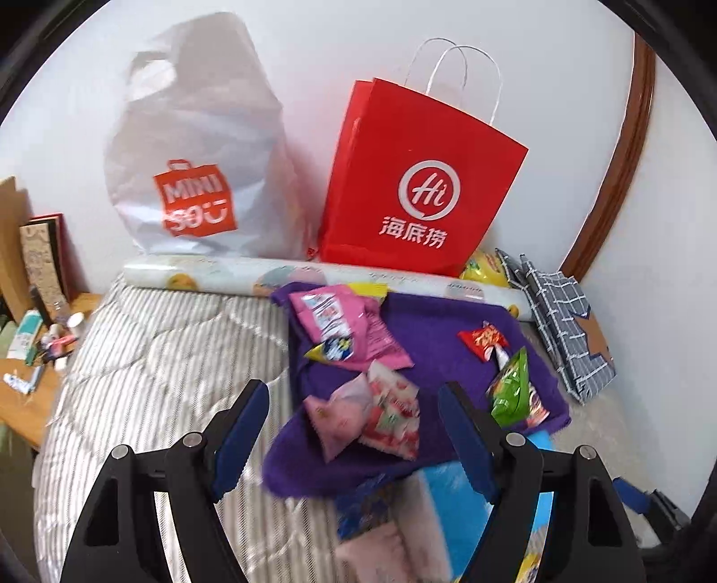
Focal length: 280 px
Question: The spot at (435,318): less than 150 millimeters from camera?
Answer: Nope

Question: Which has the larger depth value, the spot at (246,435) or the spot at (229,241)?
Answer: That would be the spot at (229,241).

Question: the spot at (306,264) further than 700 millimeters from cam
Answer: Nope

Question: Who's closer to the camera, the spot at (467,494) or the spot at (214,216)?
Answer: The closer one is the spot at (467,494).

